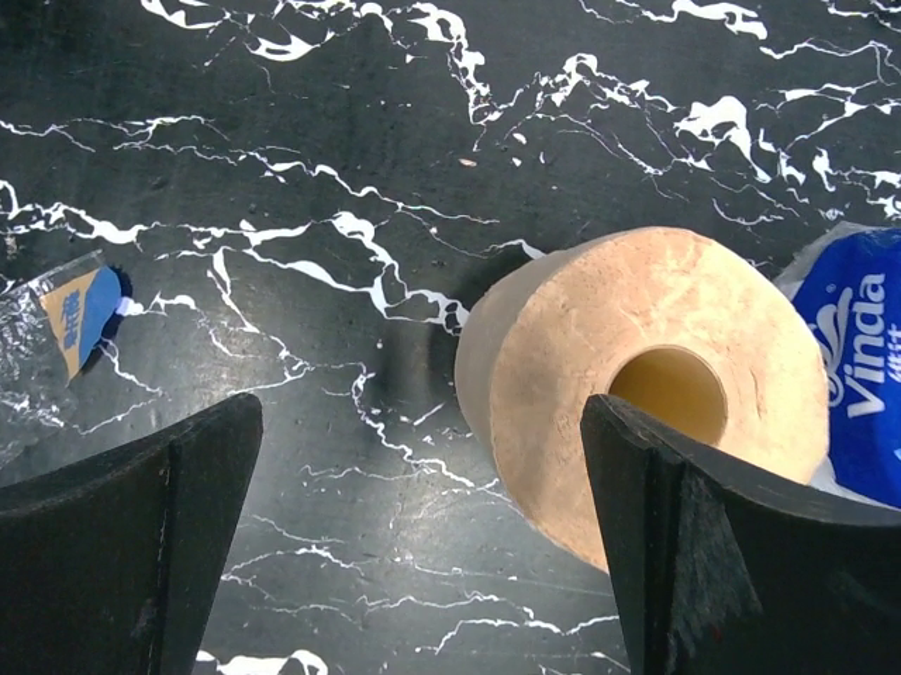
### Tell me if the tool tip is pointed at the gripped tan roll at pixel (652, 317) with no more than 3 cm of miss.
No

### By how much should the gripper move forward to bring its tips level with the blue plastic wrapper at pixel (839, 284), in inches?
2.8 in

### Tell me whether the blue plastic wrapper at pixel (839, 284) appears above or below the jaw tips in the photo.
Above

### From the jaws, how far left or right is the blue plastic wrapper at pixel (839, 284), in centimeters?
Right: 16.4 cm

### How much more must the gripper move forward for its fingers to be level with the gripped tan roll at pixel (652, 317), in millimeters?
31 mm

